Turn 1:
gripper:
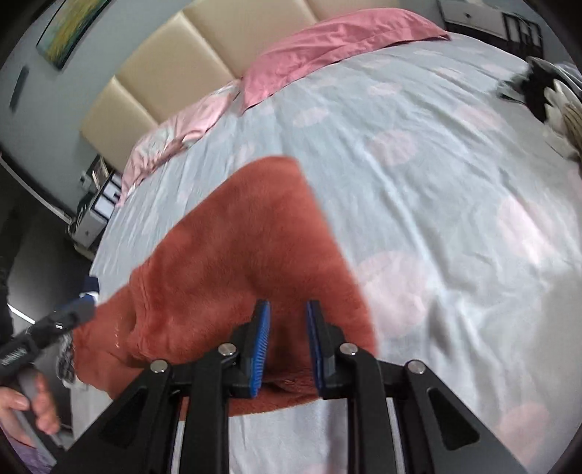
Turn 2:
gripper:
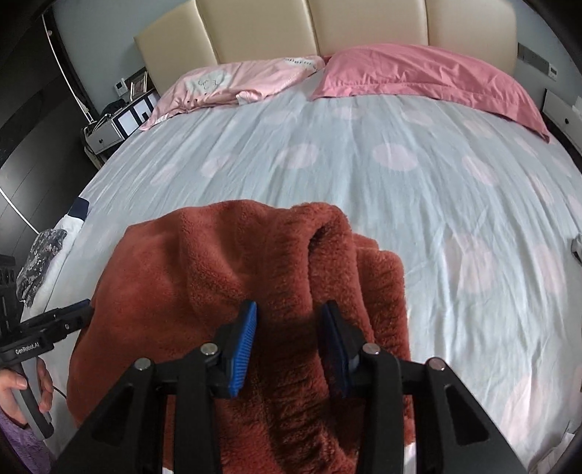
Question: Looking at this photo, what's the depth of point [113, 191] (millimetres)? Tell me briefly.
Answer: The z-distance from the camera to point [113, 191] is 471 mm.

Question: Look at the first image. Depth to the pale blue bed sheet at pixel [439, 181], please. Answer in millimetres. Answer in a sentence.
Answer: The image puts the pale blue bed sheet at pixel [439, 181] at a depth of 186 mm.

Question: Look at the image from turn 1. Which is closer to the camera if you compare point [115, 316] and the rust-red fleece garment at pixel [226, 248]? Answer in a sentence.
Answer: Checking point [115, 316] against the rust-red fleece garment at pixel [226, 248], the one with less depth is the rust-red fleece garment at pixel [226, 248].

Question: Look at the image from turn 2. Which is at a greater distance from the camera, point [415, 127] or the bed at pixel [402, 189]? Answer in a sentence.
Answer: Of point [415, 127] and the bed at pixel [402, 189], the more distant from the viewpoint is point [415, 127].

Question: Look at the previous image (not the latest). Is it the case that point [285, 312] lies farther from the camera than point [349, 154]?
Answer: Nope.

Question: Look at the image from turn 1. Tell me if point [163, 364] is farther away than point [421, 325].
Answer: Nope.

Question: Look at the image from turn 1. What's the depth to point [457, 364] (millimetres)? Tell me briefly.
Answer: Point [457, 364] has a depth from the camera of 105 mm.

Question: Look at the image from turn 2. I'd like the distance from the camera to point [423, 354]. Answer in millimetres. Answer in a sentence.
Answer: The estimated depth of point [423, 354] from the camera is 148 mm.

